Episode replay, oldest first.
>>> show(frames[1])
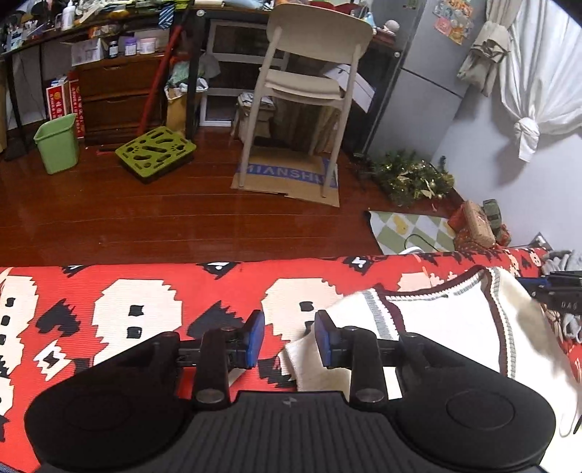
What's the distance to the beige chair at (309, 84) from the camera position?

91.3 cm

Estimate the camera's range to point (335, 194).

120.5 cm

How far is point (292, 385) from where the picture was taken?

16.4 cm

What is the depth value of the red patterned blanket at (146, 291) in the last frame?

18.3 cm

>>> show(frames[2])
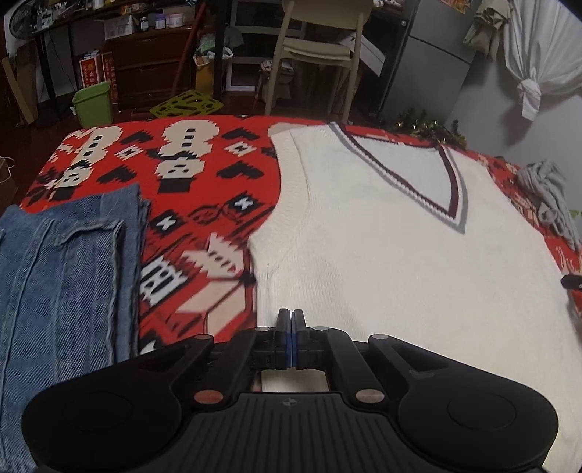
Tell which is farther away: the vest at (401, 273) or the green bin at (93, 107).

The green bin

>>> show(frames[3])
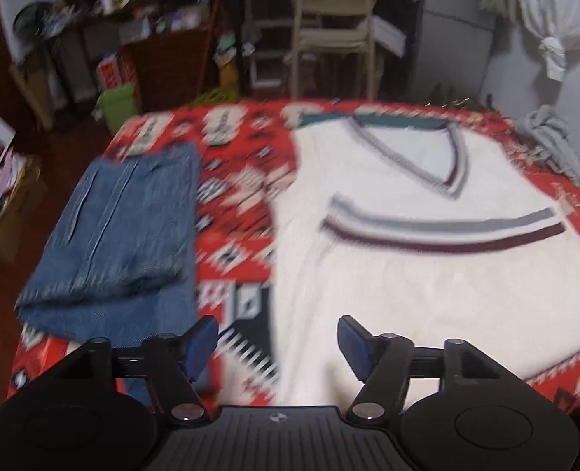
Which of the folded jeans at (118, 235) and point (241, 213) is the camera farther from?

Point (241, 213)

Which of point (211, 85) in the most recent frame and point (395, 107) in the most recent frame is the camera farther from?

Point (211, 85) in the most recent frame

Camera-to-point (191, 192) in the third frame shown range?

31.9 cm

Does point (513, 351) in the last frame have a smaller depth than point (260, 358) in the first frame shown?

Nope

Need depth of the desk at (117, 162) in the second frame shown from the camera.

24.9 cm

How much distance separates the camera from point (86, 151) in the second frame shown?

25.6 cm

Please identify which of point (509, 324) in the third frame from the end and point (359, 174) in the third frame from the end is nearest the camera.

Point (509, 324) in the third frame from the end

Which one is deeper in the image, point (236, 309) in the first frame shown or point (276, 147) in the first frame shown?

Point (276, 147) in the first frame shown

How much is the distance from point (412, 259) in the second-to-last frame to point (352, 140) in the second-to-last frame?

18.4 cm

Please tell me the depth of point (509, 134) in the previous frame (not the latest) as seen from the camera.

110.0 cm

